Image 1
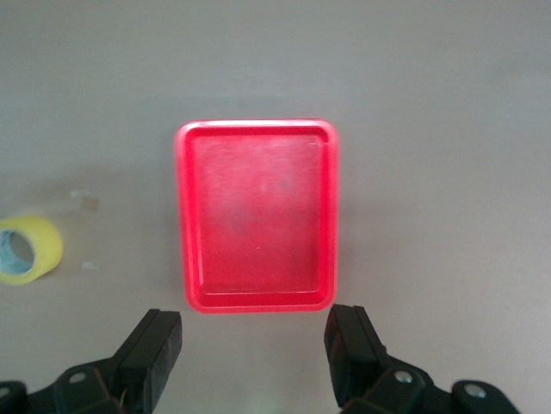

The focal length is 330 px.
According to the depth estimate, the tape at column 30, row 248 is 60 cm from the camera.
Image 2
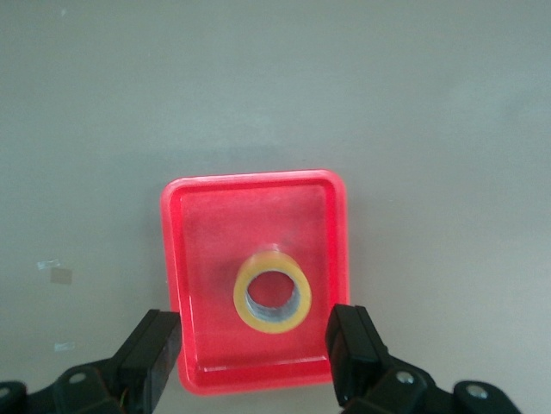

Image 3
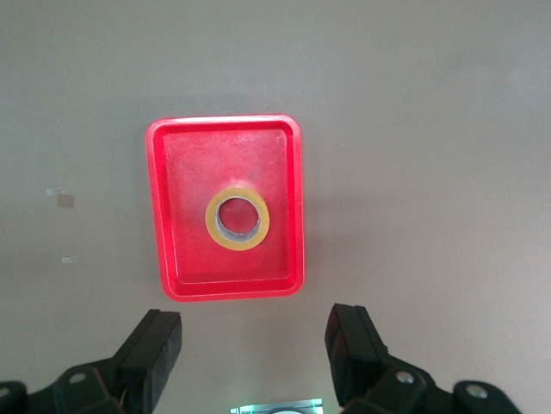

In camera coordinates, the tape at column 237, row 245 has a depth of 59 cm.
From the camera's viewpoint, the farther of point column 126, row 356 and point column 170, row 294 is point column 170, row 294.
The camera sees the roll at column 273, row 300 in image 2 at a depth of 53 cm.
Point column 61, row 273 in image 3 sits 63 cm from the camera.
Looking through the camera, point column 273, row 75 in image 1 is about 55 cm away.
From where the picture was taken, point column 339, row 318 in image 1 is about 22 cm away.
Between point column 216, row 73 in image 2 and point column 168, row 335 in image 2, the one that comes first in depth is point column 168, row 335 in image 2.
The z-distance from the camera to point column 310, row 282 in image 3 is 66 cm.
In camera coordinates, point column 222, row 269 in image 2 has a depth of 51 cm.
